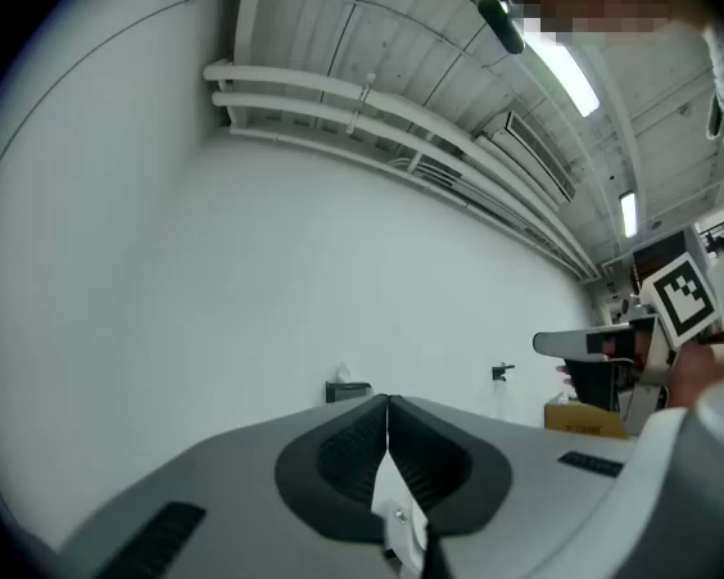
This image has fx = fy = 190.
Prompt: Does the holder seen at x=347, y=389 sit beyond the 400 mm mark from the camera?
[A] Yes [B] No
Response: A

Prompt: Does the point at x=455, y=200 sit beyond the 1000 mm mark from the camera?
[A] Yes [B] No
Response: A

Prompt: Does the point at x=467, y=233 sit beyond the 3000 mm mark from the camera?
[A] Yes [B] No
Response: B

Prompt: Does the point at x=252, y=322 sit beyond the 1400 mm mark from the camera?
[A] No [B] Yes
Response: A

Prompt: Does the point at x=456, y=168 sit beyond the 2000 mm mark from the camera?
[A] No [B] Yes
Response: A

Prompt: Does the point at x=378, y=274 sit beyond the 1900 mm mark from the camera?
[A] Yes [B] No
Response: B

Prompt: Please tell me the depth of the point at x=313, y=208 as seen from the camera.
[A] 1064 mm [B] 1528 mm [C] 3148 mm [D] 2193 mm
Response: A

